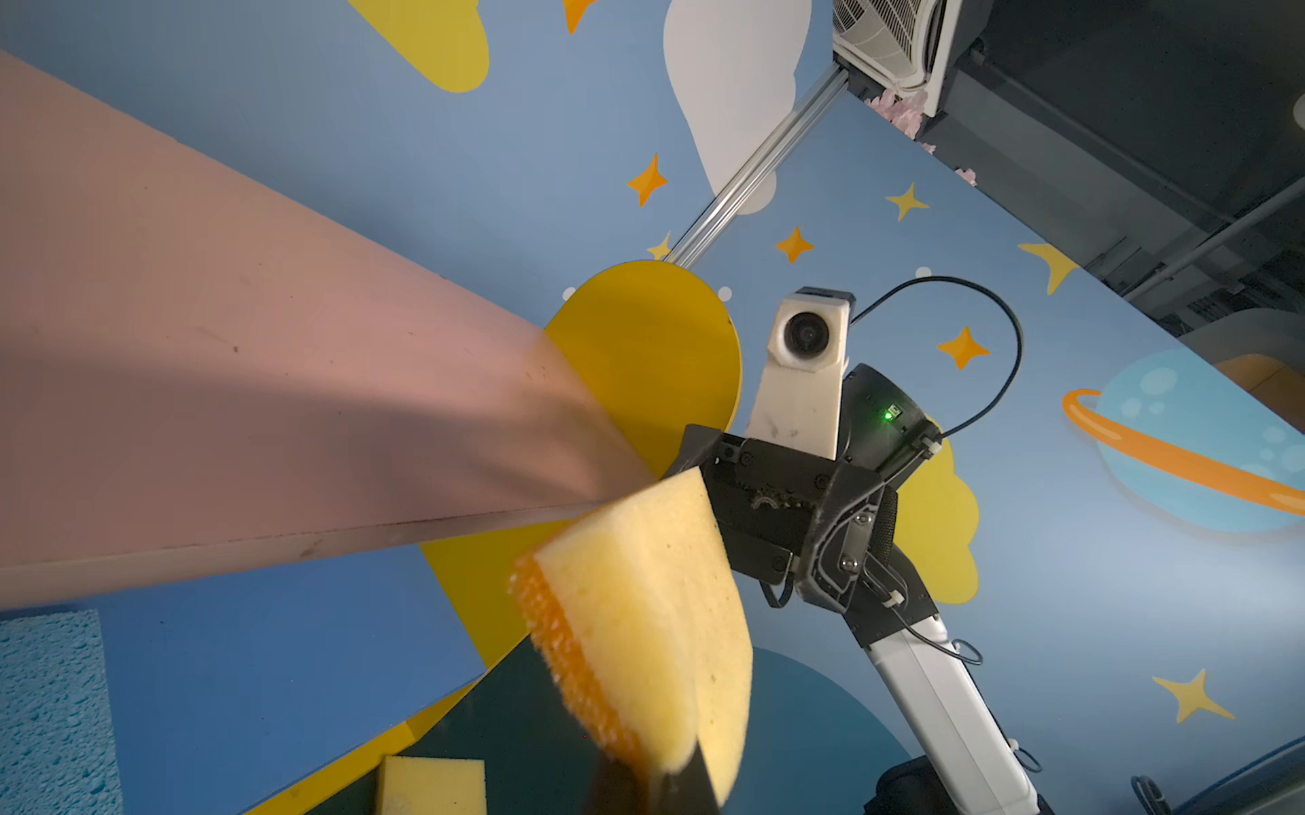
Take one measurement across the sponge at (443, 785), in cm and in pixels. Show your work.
Actual size ≈ 11.2 cm
Edges: (378, 785), (484, 785)
Size in the image = 484 − 378 = 106 px
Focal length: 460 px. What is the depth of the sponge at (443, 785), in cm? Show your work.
Depth = focal length × actual size / size in the image = 460 × 11.2 / 106 = 48.6 cm
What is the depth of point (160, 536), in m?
0.094
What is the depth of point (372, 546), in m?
0.142
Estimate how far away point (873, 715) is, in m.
0.719
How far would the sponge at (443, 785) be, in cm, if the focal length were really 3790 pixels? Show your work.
Depth = focal length × actual size / size in the image = 3790 × 11.2 / 106 = 400.5 cm
